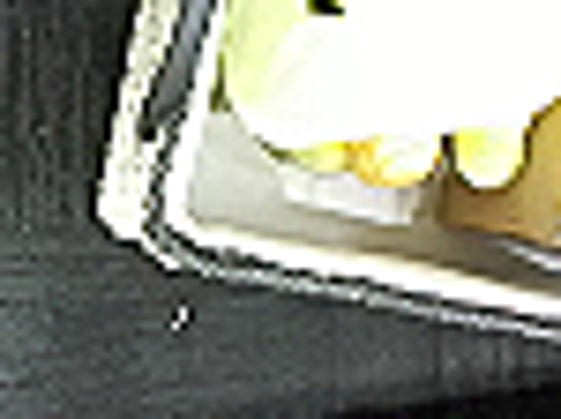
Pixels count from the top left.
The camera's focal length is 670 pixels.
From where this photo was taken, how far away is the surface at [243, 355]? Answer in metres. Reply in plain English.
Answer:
The distance between the lens and the surface at [243, 355] is 0.540 metres.
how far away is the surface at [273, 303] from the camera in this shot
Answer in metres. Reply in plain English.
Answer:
The range from the camera to the surface at [273, 303] is 0.547 metres.
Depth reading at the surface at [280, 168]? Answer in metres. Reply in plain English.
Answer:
The distance between the lens and the surface at [280, 168] is 0.521 metres.
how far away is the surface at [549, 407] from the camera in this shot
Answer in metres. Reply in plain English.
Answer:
The picture puts the surface at [549, 407] at a depth of 0.675 metres.
